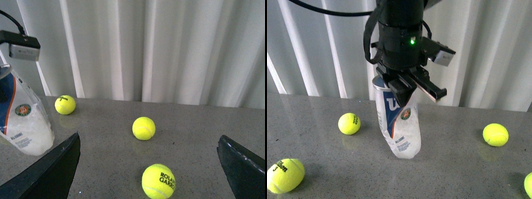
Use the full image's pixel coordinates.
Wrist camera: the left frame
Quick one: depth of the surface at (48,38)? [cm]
60.8 cm
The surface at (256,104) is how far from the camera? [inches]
26.1 in
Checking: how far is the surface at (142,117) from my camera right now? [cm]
48.5 cm
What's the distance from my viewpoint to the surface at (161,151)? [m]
0.453 m
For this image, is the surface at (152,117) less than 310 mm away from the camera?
no
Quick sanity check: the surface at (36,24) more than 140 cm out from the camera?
no
